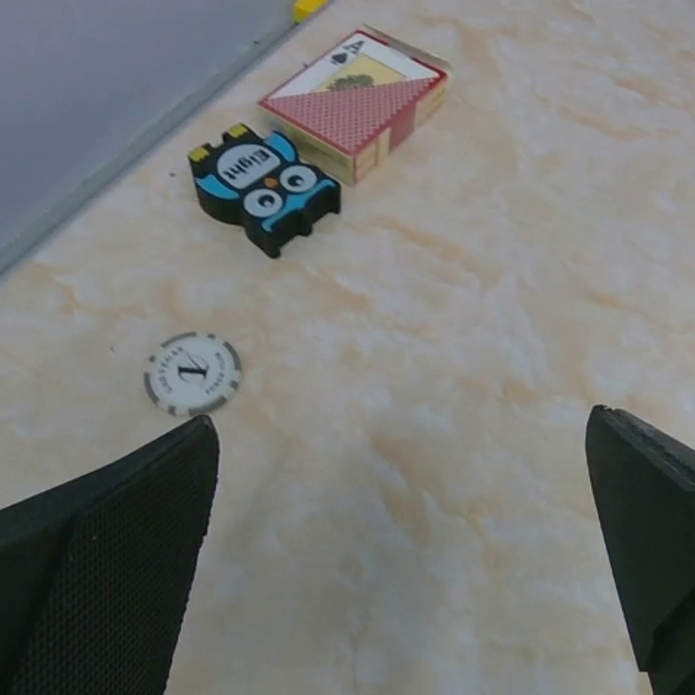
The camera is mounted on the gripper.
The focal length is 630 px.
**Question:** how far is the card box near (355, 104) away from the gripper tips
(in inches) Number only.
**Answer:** 9.7

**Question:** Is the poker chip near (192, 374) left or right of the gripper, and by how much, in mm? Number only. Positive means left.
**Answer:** 94

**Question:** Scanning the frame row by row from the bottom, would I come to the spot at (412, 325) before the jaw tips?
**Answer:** no

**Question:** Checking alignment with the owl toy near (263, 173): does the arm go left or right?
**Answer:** left

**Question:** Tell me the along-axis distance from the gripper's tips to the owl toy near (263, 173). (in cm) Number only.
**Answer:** 18.4

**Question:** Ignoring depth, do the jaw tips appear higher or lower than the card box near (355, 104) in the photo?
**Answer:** lower

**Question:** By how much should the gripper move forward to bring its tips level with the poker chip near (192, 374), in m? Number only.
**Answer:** 0.083

